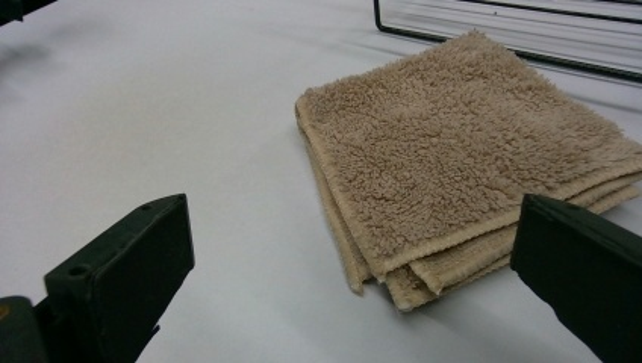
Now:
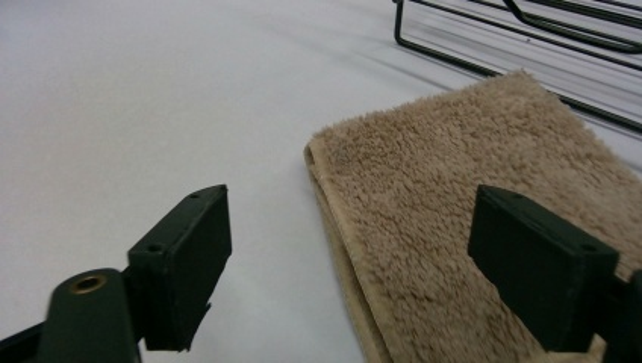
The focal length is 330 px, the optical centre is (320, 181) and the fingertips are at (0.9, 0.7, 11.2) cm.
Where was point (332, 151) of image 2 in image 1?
[313, 105]
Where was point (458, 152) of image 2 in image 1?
[419, 98]
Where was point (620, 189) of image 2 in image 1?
[554, 109]
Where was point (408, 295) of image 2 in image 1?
[369, 197]
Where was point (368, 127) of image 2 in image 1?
[343, 86]
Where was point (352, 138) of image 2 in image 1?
[329, 94]
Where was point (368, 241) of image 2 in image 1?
[338, 162]
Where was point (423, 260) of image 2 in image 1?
[383, 174]
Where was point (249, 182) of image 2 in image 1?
[253, 143]
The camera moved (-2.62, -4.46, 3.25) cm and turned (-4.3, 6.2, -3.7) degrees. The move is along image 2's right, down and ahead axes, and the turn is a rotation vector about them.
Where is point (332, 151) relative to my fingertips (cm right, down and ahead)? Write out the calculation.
Same point in image 1: (313, 105)
Lens distortion: small
With the camera's turn undone = (313, 105) rotated by (4.3, -6.2, 3.7) degrees = (282, 76)
Disparity in y = 76 - 151 = -75 px
Pixels from centre = 76 - 181 = -105 px
Depth = (focal length * move down - pixels from centre * move ahead) / disparity = (330 * (-4.46) - (-105) * 3.25) / (-75) = (-1471.8 - (-341.25)) / (-75) = -1130.55 / (-75) = 15.1 cm
Right of the camera = (x - centre x) * depth / focal length = (332 - 320) * 15.1 / 330 = 0.5 cm
Down from the camera = (y - centre y) * depth / focal length = (151 - 181) * 15.1 / 330 = -1.4 cm
From the fingertips = (right, down, depth) - fingertips = (0.5, -1.4, 15.1) - (0.9, 0.7, 11.2) = (-0.4, -2.1, 3.9) cm
Between the fingers? no
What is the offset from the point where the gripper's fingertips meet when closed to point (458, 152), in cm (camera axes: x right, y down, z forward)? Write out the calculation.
Same point in image 1: (419, 98)
Lens distortion: small
With the camera's turn undone = (419, 98) rotated by (4.3, -6.2, 3.7) degrees = (389, 79)
Disparity in y = 79 - 152 = -73 px
Pixels from centre = 79 - 181 = -102 px
Depth = (focal length * move down - pixels from centre * move ahead) / disparity = (330 * (-4.46) - (-102) * 3.25) / (-73) = (-1471.8 - (-331.5)) / (-73) = -1140.3 / (-73) = 15.6 cm
Right of the camera = (x - centre x) * depth / focal length = (458 - 320) * 15.6 / 330 = 6.5 cm
Down from the camera = (y - centre y) * depth / focal length = (152 - 181) * 15.6 / 330 = -1.4 cm
From the fingertips = (right, down, depth) - fingertips = (6.5, -1.4, 15.6) - (0.9, 0.7, 11.2) = (5.6, -2.1, 4.4) cm
Between the fingers? no
